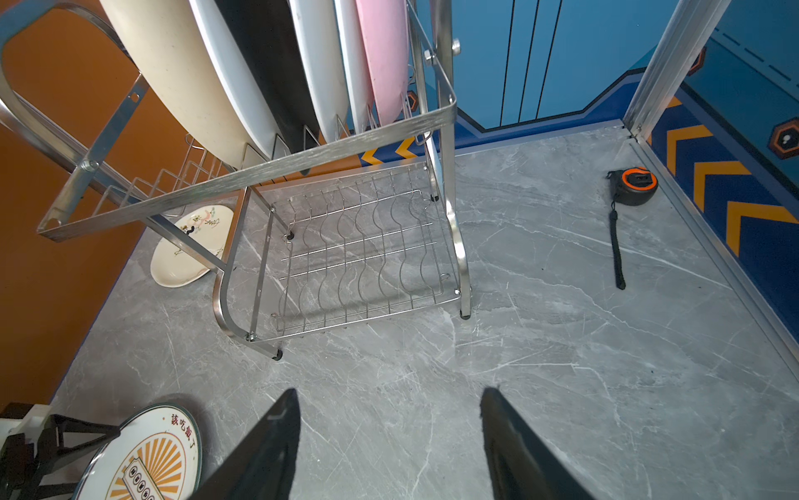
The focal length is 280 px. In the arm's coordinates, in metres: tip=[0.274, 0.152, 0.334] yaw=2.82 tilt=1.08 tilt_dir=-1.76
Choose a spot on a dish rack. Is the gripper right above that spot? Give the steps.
Dish rack: pixel (364, 252)
Where the gripper would land: (448, 433)
Gap right in the image ≈ -0.123 m
Gap up in the image ≈ 0.270 m
Image right, in the arm's axes = (cos(yaw), sin(yaw)) = (cos(2.82), sin(2.82)) = (-0.949, 0.316)
Image up, in the arm's axes = (-sin(yaw), cos(yaw)) = (-0.316, -0.949)
Move = gap right × image right + gap up × image up = -0.123 × (-0.949, 0.316) + 0.270 × (-0.316, -0.949) = (0.031, -0.295) m
New position = tip + move = (0.274, 0.152) + (0.031, -0.295) = (0.305, -0.143) m
Distance to move = √(0.031² + (-0.295)²) = 0.297 m
Lined up (within 0.02 m)? 0.297 ≥ 0.02, so no
